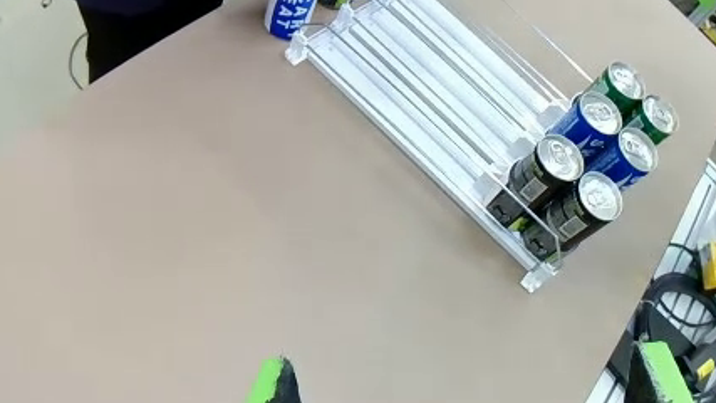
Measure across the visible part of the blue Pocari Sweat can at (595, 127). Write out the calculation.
Real span ≈ 5.9 cm
Edge pixels: (570, 107), (614, 143)
Apparent span = √((614 − 570)² + (143 − 107)²) = 57 px
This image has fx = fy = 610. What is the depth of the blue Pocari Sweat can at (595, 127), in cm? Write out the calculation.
Distance from the camera = focal length × real span / apparent span = 610 × 5.9 / 57 = 63.1 cm
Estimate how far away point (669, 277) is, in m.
0.92
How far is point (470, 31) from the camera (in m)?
0.79
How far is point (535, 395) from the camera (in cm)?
58.6
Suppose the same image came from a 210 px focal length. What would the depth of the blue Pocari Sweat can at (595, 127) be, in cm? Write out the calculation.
Distance from the camera = focal length × real span / apparent span = 210 × 5.9 / 57 = 21.7 cm
